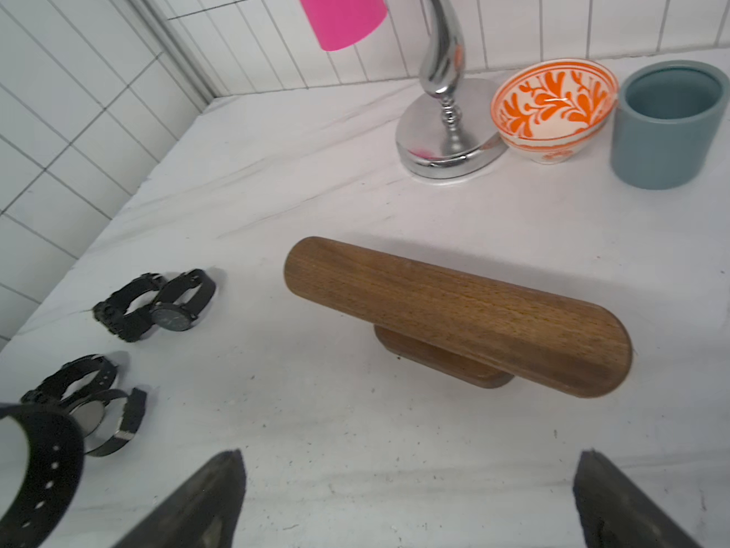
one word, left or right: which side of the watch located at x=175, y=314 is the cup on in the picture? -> right
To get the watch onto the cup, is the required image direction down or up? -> up
